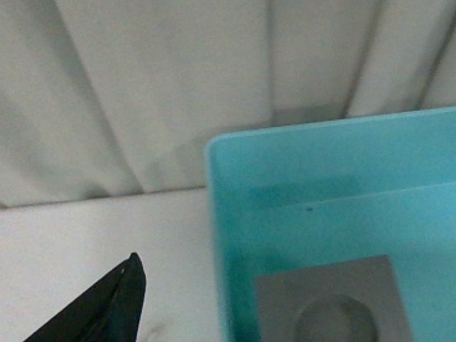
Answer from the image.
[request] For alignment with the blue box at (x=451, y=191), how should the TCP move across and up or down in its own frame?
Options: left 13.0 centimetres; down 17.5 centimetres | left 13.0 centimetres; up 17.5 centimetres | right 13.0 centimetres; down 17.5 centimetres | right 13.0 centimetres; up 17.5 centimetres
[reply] right 13.0 centimetres; down 17.5 centimetres
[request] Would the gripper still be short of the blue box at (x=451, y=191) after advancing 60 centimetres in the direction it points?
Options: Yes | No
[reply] No
